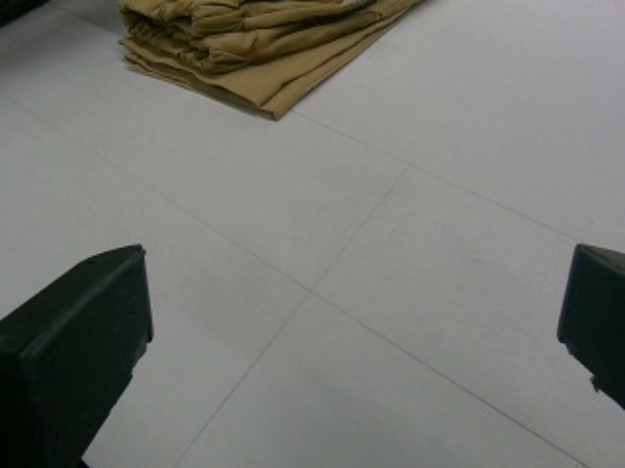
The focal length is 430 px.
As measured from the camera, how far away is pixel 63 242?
0.728 ft

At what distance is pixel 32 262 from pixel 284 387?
0.147 m

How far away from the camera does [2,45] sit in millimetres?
328

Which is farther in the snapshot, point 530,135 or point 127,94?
point 127,94

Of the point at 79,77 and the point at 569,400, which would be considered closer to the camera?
the point at 569,400

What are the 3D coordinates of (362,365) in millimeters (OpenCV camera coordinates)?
(21, 55, 177)

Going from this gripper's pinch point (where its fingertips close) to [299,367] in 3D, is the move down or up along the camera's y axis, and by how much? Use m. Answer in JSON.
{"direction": "down", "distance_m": 0.050}

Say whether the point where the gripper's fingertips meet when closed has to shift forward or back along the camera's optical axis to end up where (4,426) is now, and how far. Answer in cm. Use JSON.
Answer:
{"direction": "back", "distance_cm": 5.5}

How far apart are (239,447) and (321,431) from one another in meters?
0.032

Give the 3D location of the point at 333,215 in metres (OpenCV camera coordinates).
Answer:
(0.011, -0.010, 0.220)

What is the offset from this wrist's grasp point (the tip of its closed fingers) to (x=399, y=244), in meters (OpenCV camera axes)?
(0.033, -0.001, 0.095)

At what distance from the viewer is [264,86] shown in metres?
0.263

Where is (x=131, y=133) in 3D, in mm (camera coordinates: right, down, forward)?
(-112, -63, 263)

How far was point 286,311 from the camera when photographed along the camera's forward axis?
0.632 feet

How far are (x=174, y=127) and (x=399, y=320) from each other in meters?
0.179

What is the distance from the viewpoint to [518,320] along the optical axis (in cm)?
18.3

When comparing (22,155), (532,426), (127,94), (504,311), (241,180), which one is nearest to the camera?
(532,426)

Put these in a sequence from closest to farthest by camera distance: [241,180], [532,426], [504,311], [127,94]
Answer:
[532,426] → [504,311] → [241,180] → [127,94]

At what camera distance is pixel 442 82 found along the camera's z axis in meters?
0.269

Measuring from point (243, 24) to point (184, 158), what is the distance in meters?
0.099

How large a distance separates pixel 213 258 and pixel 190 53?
5.87 inches

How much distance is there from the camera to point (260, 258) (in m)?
0.209

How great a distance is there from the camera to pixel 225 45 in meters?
0.265

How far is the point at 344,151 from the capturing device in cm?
24.3

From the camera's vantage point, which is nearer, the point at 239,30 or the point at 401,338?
the point at 401,338

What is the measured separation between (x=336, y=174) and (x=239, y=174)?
0.055 m

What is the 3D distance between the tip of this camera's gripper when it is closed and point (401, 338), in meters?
0.085
